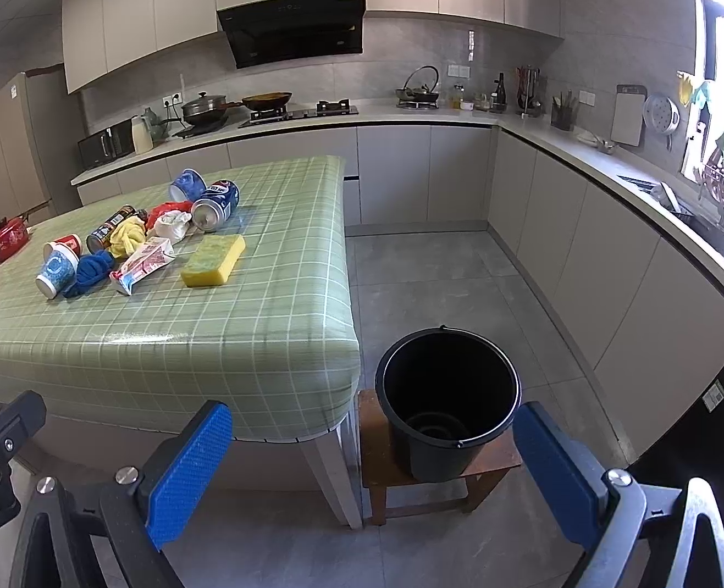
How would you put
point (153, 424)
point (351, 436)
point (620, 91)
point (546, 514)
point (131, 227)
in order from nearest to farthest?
point (153, 424) < point (131, 227) < point (351, 436) < point (546, 514) < point (620, 91)

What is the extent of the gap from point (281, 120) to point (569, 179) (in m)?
1.60

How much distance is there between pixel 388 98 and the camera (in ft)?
7.02

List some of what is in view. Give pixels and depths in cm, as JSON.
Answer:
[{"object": "low wooden stool", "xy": [385, 465], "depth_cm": 64.6}, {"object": "black bucket", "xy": [447, 399], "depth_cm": 67.9}]

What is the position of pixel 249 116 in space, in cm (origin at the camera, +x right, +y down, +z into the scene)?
(-81.2, -128.6, 209.5)

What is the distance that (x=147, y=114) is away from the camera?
1.86 meters

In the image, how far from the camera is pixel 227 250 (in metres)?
0.44

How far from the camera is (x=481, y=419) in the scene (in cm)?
60.7

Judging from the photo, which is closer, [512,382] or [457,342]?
[512,382]

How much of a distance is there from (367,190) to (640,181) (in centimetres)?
154.4

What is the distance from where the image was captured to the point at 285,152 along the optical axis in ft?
6.03

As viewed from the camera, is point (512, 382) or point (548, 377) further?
point (548, 377)

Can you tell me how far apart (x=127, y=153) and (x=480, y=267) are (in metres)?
2.55

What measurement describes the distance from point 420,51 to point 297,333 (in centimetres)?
241.4

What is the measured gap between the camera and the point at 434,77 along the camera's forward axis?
1.97 m

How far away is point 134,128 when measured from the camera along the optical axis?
1.63 m

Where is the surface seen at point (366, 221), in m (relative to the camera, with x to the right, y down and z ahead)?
(0.031, -0.479, 2.183)

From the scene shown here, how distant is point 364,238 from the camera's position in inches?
87.79
